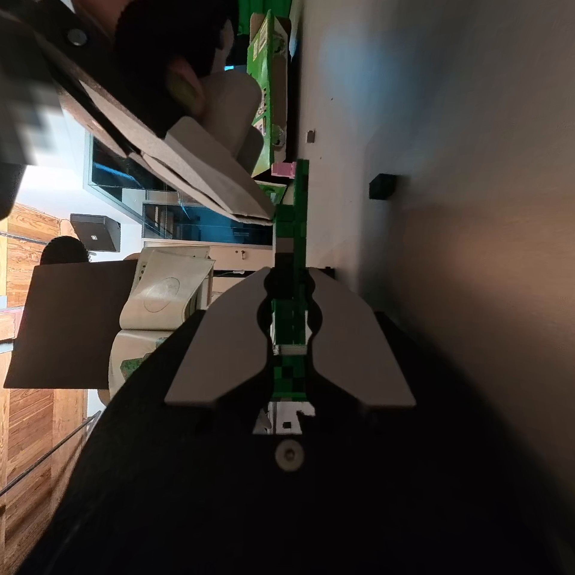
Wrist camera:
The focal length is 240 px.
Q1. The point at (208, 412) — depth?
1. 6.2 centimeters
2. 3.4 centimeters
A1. 1

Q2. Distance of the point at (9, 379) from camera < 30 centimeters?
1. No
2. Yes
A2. 1

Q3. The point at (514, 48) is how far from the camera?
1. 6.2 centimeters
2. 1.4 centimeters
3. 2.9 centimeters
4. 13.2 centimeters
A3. 1

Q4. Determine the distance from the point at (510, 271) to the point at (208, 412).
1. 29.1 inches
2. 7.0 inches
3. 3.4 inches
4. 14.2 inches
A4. 3

